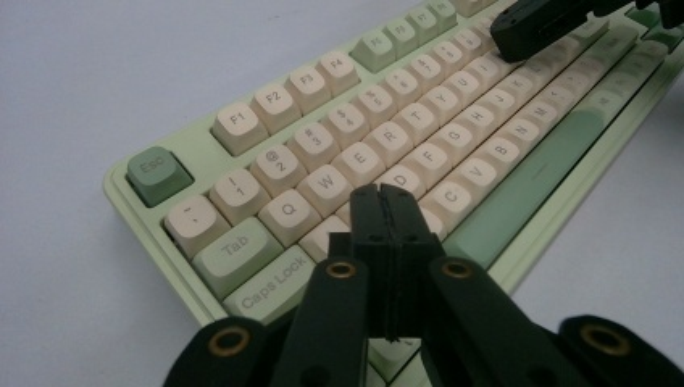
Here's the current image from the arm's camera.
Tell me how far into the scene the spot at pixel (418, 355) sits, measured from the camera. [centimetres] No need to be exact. 11 cm
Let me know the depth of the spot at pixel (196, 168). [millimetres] 143 mm
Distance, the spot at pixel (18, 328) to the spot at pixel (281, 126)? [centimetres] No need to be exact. 13 cm
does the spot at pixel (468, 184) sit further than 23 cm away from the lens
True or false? false
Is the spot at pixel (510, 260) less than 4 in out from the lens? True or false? false
